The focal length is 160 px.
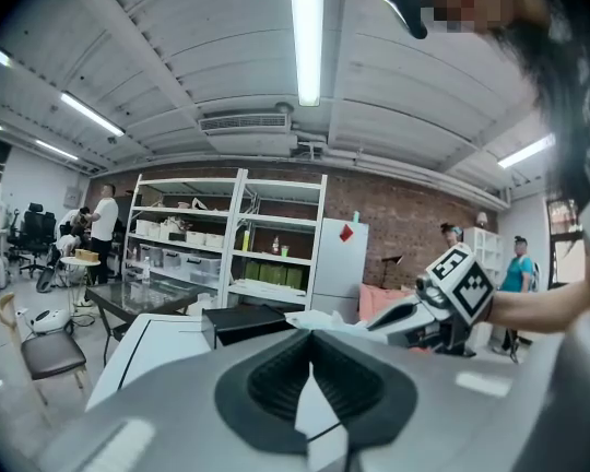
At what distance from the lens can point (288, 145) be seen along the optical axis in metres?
2.298

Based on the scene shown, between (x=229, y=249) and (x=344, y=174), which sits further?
(x=344, y=174)

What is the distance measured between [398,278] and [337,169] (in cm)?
201.4

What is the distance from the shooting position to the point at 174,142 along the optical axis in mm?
2799

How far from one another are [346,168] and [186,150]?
3.350 m

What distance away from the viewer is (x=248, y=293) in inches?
70.37

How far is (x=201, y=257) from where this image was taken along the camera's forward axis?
1.796m

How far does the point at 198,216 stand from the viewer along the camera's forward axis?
87.73 inches

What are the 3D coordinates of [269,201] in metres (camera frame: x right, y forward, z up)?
(-0.407, 2.589, 0.547)

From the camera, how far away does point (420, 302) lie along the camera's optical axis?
0.197 meters

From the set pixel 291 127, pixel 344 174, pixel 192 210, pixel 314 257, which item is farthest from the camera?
pixel 344 174

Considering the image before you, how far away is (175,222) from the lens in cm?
210.3

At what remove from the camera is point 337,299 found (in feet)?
5.666

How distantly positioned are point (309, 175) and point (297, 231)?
0.951 meters

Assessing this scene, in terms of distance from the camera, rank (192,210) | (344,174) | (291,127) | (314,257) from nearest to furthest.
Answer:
(314,257) → (192,210) → (291,127) → (344,174)

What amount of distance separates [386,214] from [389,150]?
1108 millimetres

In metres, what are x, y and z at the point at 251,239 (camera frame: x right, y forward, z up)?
(-0.649, 2.447, -0.054)

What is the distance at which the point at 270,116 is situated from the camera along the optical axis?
73.88 inches

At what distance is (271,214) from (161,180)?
1872 millimetres

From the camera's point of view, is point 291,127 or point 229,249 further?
point 291,127

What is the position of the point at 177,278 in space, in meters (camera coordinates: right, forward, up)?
(-1.492, 1.816, -0.508)

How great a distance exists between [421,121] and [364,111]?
763 mm
